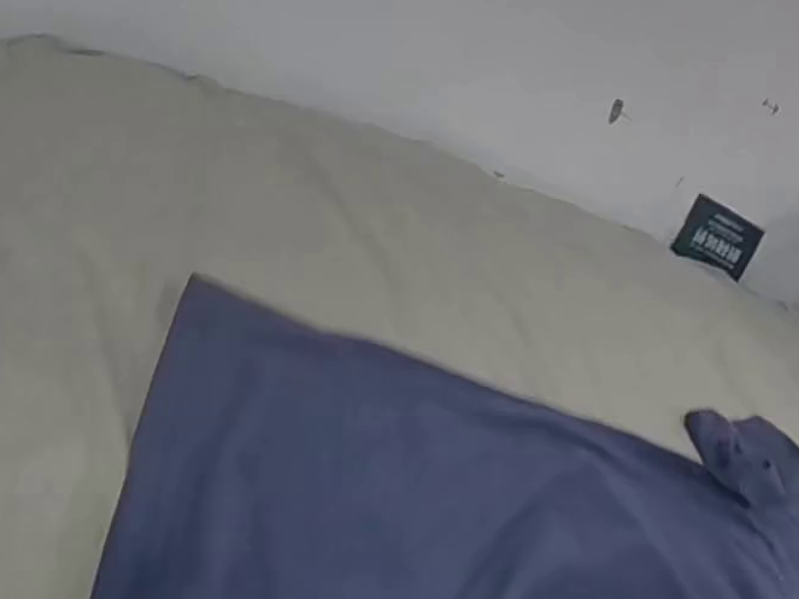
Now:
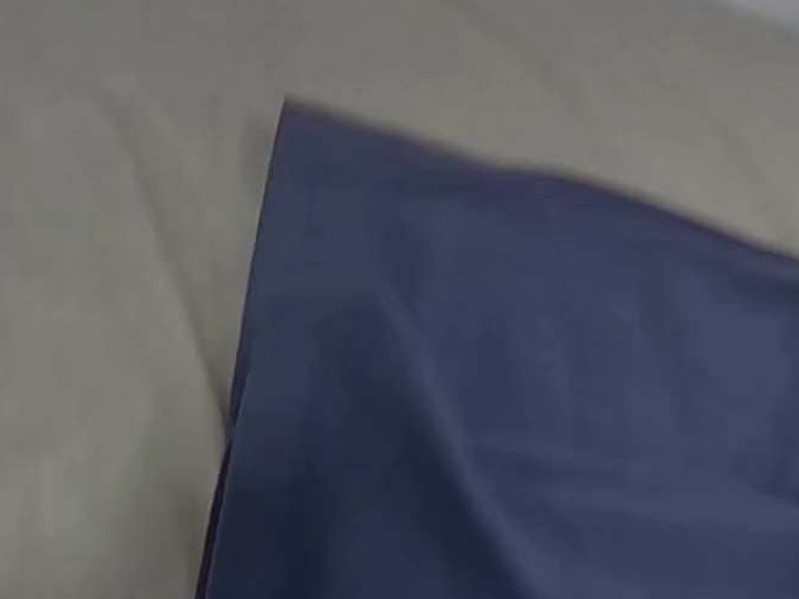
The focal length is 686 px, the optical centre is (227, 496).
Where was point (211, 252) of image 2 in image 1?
[129, 361]
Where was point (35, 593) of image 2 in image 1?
[9, 522]
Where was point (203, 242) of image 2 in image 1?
[125, 354]
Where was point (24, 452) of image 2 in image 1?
[9, 451]
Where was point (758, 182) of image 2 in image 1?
[532, 353]
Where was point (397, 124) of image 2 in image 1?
[263, 296]
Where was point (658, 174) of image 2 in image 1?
[446, 344]
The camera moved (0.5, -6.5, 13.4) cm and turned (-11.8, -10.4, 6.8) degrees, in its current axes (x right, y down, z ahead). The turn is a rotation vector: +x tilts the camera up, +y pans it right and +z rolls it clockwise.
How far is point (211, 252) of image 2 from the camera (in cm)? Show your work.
Match in image 1: (129, 361)
Lens distortion: too large to triangulate
Depth by eye ≈ 22.6 cm
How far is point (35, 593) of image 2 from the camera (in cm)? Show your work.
Match in image 1: (9, 522)
Lens distortion: small
Corrected for the turn = (9, 522) rotated by (11.8, 10.4, -6.8) degrees = (135, 399)
Shift in y = 399 - 593 = -194 px
Pixels from centre = 399 - 496 = -97 px
Depth = (focal length × move down - pixels from centre × move ahead) / shift = (686 × (-6.5) - (-97) × 13.4) / (-194) = (-4459 - (-1299.8)) / (-194) = -3159.2 / (-194) = 16.3 cm
